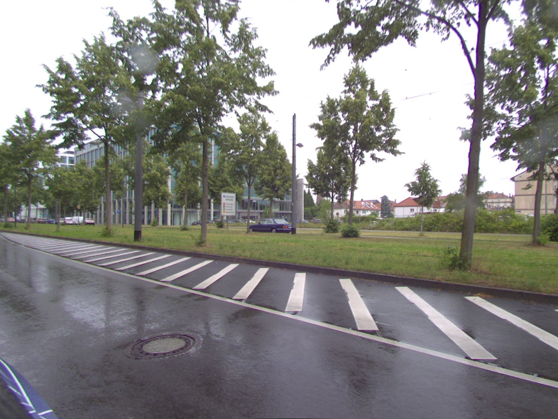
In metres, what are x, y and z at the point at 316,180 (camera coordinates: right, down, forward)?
(4.01, -3.05, 37.20)

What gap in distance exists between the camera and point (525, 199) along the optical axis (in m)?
66.0

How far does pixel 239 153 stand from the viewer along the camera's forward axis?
89.2ft

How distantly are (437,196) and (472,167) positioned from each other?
964 inches

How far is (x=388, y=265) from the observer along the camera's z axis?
29.5 ft

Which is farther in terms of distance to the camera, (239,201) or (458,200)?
(458,200)

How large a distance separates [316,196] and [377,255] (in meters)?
26.1

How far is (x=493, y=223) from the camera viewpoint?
3637 cm

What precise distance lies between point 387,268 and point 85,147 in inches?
819

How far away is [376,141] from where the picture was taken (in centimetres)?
2176

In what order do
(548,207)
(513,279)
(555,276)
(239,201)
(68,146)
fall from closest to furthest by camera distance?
1. (513,279)
2. (555,276)
3. (68,146)
4. (239,201)
5. (548,207)

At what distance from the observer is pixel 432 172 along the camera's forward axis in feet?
101

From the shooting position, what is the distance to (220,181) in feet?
165

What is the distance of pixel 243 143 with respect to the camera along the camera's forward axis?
30.6 metres

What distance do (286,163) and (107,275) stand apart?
27.2 m

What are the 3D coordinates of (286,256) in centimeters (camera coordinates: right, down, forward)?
(26, 151, 1166)

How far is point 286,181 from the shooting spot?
43.4 meters

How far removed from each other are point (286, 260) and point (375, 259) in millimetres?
2751

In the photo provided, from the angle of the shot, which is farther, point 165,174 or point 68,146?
point 165,174

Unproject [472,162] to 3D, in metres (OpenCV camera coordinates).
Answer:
(4.22, -0.99, 7.39)

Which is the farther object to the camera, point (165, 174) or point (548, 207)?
point (548, 207)

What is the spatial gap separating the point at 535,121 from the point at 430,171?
1567 centimetres

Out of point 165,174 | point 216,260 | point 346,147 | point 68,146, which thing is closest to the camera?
point 216,260
